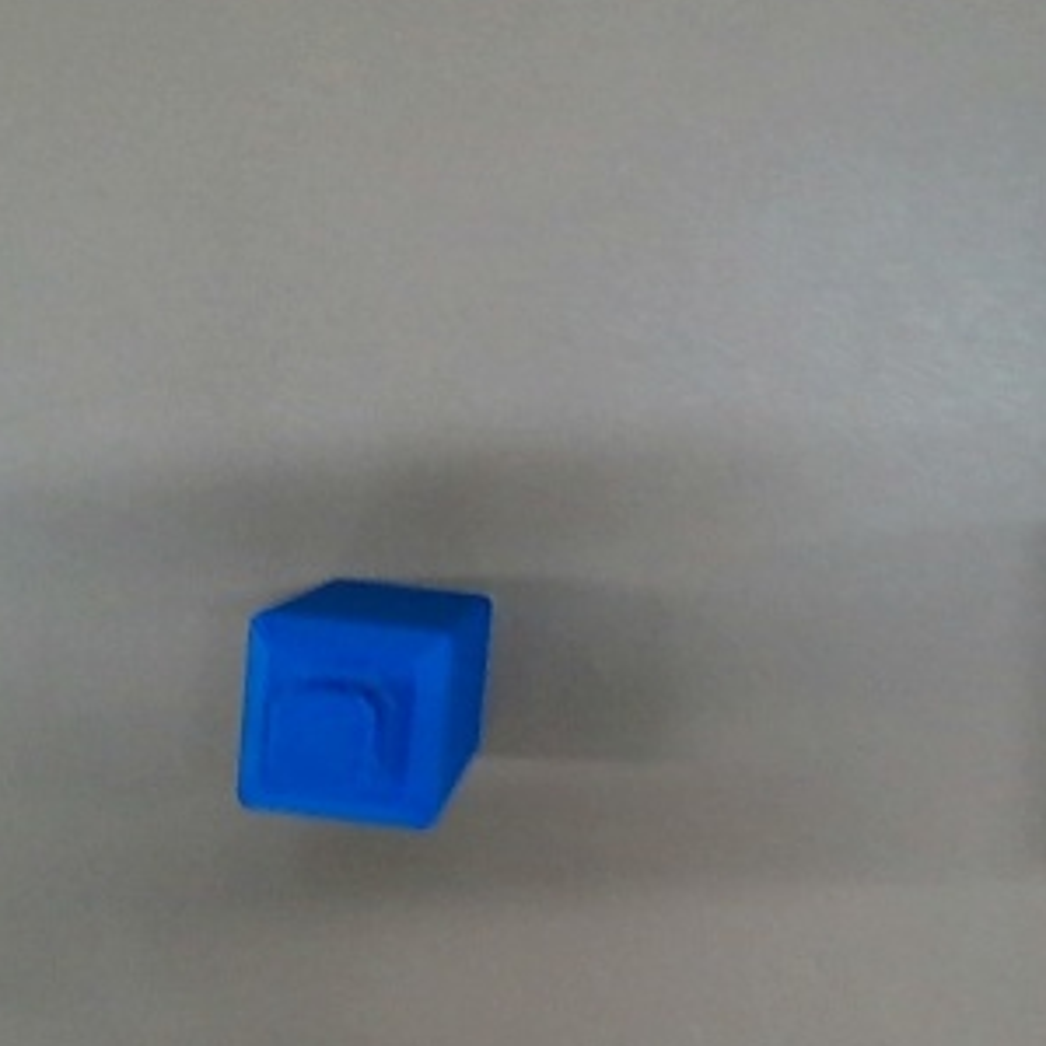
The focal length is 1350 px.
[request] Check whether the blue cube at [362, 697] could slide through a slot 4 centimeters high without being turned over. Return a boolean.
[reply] false
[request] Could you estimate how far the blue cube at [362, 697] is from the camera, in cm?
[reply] 29.8 centimeters
